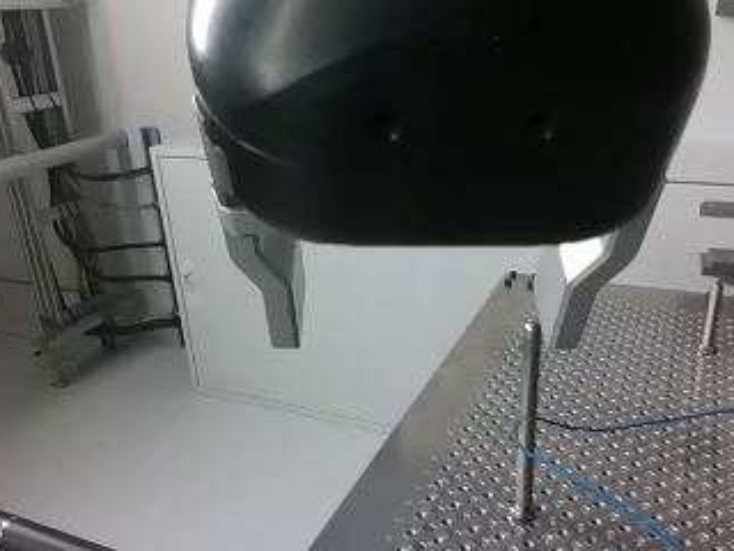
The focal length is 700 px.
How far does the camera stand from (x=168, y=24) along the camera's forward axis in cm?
188.9

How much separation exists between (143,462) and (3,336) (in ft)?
3.44

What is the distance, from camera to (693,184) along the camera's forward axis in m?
1.23

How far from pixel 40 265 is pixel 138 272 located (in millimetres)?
297

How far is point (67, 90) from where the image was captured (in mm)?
2098

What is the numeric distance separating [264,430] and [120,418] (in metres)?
0.42

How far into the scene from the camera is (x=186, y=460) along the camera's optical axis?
1.70 m

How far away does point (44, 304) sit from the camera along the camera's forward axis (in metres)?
2.02

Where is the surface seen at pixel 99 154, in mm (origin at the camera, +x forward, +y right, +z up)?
(2091, -791, 356)

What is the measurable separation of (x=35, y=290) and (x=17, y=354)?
1.326 ft

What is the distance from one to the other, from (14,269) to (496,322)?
2215mm

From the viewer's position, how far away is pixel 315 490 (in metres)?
1.56

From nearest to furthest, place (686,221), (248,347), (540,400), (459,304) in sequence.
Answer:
(540,400) < (686,221) < (459,304) < (248,347)

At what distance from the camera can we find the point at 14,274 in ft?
8.31

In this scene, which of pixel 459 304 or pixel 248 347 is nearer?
pixel 459 304

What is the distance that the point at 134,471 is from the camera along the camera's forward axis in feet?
5.48

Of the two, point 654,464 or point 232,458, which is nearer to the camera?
point 654,464

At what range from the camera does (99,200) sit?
2115 millimetres

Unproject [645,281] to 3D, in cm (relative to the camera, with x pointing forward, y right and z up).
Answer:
(133.2, 53.3, -1.1)

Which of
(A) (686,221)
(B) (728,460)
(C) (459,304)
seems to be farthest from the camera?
(C) (459,304)

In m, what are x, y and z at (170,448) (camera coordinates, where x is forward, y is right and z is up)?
(1.751, -0.494, -0.437)

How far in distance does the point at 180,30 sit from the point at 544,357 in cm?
152.5

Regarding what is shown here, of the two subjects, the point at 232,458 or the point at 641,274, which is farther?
the point at 232,458
